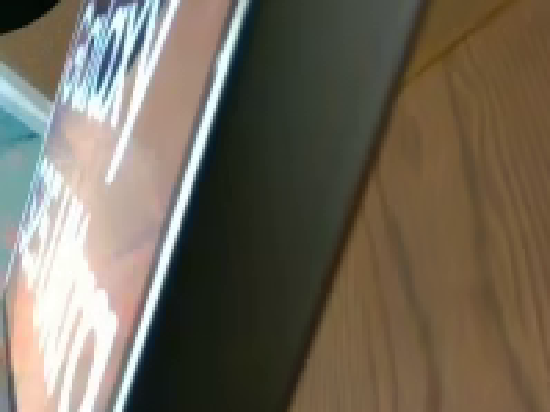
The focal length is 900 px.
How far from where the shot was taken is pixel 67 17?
0.765m

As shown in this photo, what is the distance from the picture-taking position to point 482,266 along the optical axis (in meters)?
0.550

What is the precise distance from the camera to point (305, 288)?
0.174 ft

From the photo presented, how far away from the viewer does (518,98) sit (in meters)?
0.649

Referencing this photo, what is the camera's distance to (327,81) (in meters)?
0.051

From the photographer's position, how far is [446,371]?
50.7cm

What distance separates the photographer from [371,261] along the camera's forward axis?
0.644m

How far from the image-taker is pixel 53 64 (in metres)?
0.791

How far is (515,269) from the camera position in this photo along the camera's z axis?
525 millimetres
